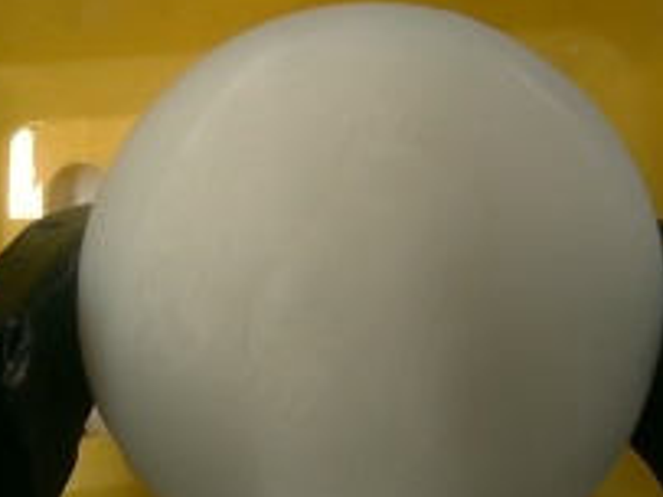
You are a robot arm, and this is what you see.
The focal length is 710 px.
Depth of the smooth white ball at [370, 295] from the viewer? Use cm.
6.1 centimeters
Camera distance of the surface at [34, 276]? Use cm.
6.6 centimeters
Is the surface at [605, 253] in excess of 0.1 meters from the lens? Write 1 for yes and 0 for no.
0
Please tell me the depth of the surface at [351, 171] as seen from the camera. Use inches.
2.4 inches
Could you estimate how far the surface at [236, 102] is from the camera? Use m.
0.064 meters
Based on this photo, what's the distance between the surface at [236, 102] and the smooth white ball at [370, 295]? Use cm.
2.1 centimeters
